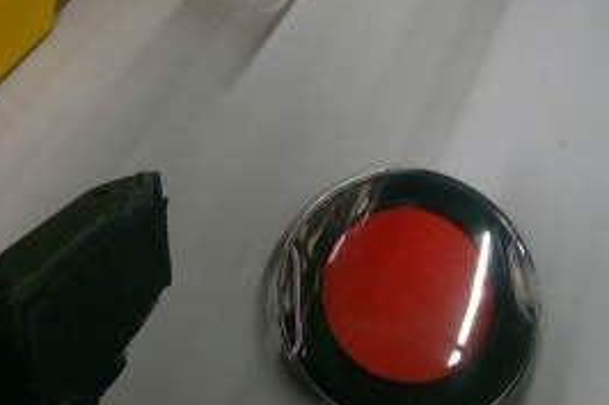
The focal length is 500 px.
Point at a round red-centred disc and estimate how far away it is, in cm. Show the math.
Position in the image: (406, 289)
Endpoints: (407, 209), (407, 380)
Apparent size = 380 - 209 = 171 px
True size ≈ 4.0 cm
Distance from the camera = focal length × true size / apparent size = 500 × 4.0 / 171 = 11.7 cm
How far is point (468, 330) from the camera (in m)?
0.114
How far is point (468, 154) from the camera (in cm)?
14.4
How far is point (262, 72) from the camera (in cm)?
15.3
